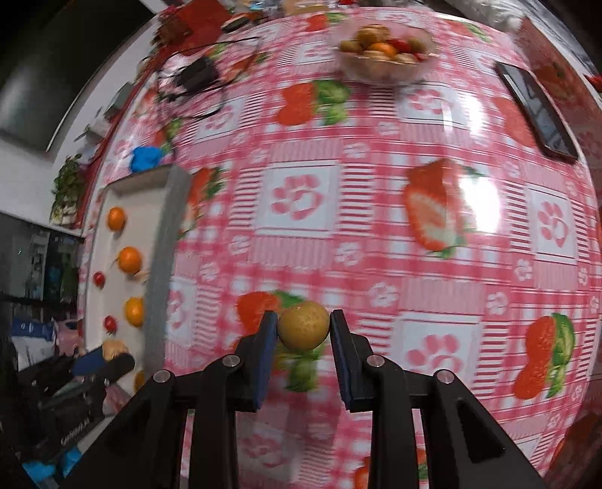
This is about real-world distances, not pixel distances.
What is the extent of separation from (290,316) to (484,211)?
17.6cm

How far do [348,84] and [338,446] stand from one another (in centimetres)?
36.8

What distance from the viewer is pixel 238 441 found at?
0.18 meters

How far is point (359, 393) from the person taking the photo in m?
0.07

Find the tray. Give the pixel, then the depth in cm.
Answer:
[160,263], 21.0 cm

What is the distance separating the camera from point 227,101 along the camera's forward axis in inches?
10.39

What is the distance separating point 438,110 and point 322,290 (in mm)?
217

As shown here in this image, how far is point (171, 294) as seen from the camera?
8.97 inches

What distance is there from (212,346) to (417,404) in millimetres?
193

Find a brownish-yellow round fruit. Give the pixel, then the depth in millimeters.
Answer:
[303, 326], 107 millimeters

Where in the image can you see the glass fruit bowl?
[383, 47]

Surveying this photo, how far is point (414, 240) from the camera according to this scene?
16.5 cm

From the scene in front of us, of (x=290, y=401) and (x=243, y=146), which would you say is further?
(x=243, y=146)

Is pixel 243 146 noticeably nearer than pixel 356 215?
No

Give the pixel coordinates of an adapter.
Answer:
(196, 75)

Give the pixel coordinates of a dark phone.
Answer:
[536,112]

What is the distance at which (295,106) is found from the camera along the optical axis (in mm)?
224

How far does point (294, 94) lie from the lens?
8.98 inches

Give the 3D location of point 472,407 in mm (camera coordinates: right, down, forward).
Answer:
(52, 47, 45)

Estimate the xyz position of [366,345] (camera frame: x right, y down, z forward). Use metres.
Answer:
(0.027, 0.037, 0.090)

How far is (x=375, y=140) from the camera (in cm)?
18.9

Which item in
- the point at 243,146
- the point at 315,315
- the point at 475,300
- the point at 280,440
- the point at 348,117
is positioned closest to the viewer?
the point at 315,315
